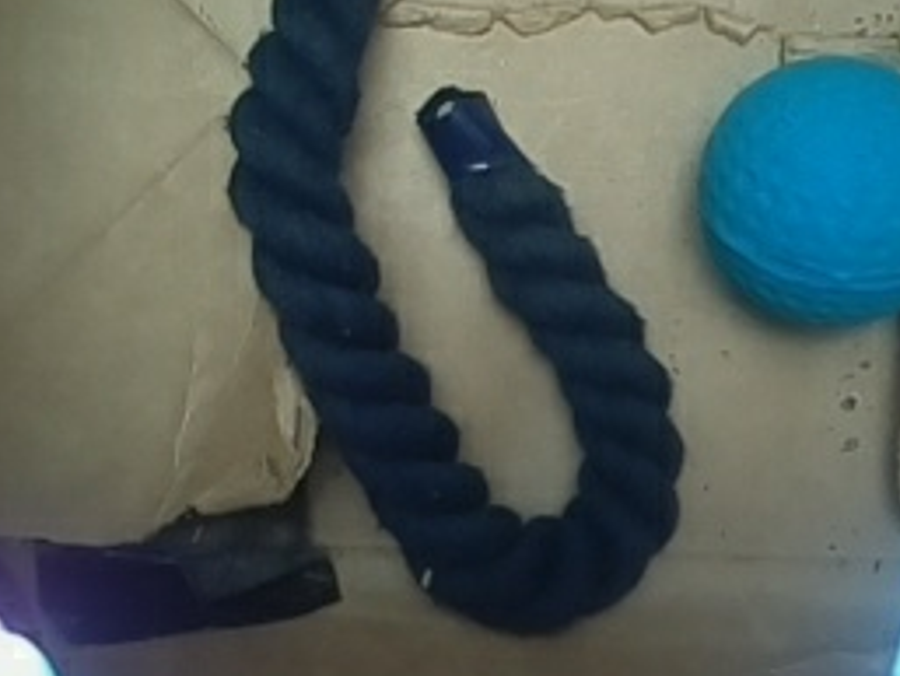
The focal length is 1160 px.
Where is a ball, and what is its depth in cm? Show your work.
Pixel: (838, 197)
Opposite edges: (838, 57), (838, 327)
Span in the image = 327 - 57 = 270 px
True span ≈ 4.1 cm
Distance = focal length * true span / span in the image = 1160 * 4.1 / 270 = 17.6 cm
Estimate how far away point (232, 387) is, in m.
0.20
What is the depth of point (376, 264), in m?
0.20
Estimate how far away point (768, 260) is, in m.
0.17
